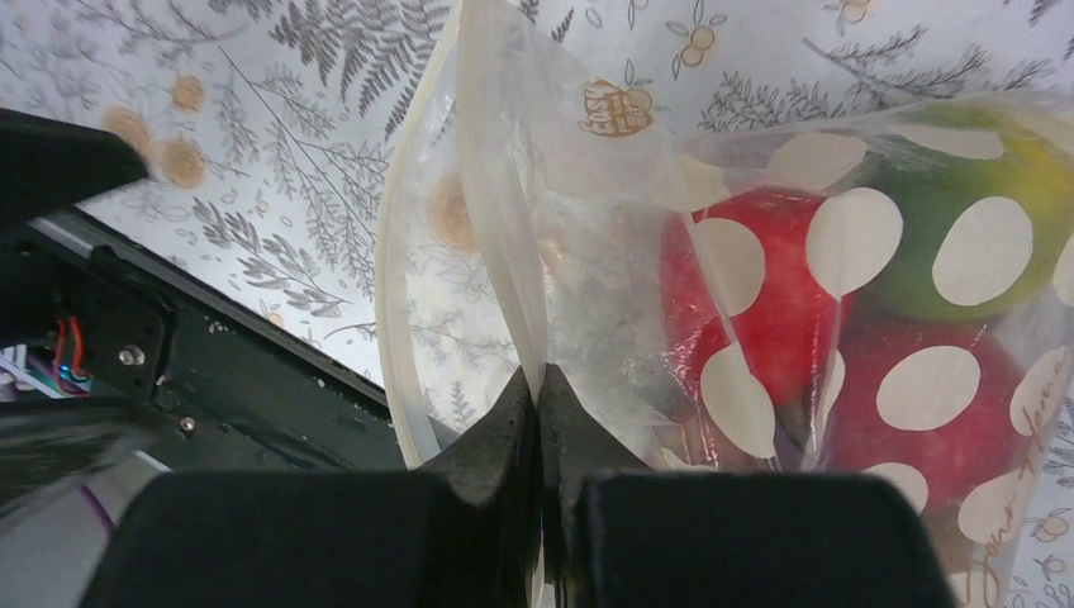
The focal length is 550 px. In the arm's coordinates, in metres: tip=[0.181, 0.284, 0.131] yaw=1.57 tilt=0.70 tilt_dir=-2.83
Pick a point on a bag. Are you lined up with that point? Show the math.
Bag: at (561, 243)
Going straight down, the gripper lands at: (610, 291)
Offset right in the picture ~ -0.024 m
Offset up in the picture ~ 0.024 m
Picture right, in the arm's axes = (cos(yaw), sin(yaw)) = (cos(1.57), sin(1.57)) = (0.001, 1.000)
Picture up, in the arm's axes = (-sin(yaw), cos(yaw)) = (-1.000, 0.001)
Move = offset right * picture right + offset up * picture up = -0.024 * (0.001, 1.000) + 0.024 * (-1.000, 0.001) = (-0.024, -0.024) m
New position = tip + move = (0.181, 0.284) + (-0.024, -0.024) = (0.157, 0.260) m
Distance to move = sqrt((-0.024)**2 + (-0.024)**2) = 0.034 m
Lined up (within 0.02 m)? 0.034 >= 0.02, so no
